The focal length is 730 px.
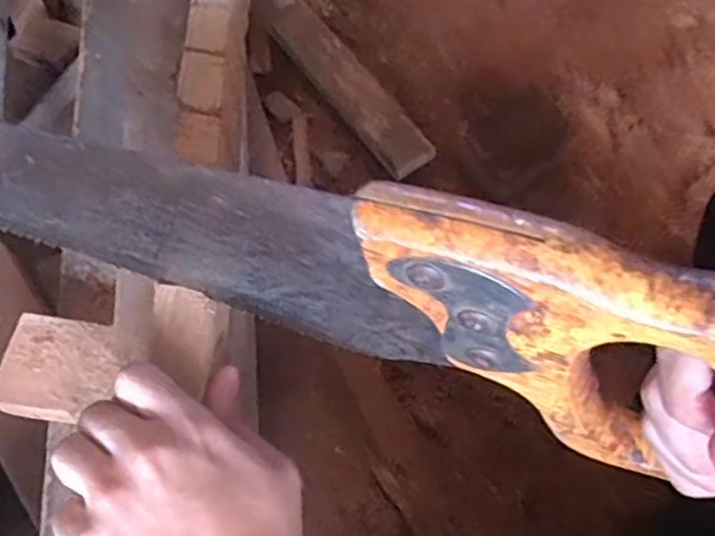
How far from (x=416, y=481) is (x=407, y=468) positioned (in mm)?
15

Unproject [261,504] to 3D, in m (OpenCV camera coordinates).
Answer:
(-0.035, 0.087, 0.259)

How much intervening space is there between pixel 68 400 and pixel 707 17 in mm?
952

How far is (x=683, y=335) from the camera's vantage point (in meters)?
0.210

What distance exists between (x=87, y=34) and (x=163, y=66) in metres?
0.194

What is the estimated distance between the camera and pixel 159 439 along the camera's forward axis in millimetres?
260

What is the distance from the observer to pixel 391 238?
221 mm

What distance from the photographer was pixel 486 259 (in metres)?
0.214

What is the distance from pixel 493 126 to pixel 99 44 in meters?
0.488

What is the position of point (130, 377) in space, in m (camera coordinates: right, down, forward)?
(-0.088, 0.043, 0.279)

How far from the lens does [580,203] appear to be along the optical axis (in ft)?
2.961

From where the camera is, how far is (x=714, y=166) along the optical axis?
2.920ft

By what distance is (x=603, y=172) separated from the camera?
90.4 cm

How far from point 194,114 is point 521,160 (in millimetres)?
615

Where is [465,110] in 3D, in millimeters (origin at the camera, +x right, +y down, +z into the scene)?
(129, -184, 908)

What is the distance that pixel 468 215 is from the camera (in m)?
0.218

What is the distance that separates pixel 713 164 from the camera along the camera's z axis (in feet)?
2.926

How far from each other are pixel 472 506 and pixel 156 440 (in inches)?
19.32
